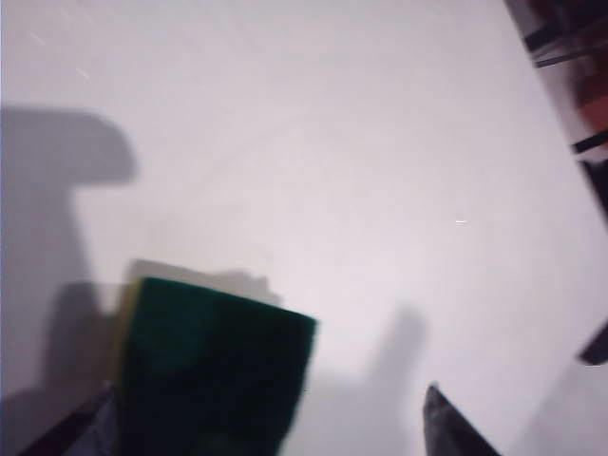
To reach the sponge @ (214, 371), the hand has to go left.
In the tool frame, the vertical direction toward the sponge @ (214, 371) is down.
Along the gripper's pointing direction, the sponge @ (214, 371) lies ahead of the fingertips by 1.4in.
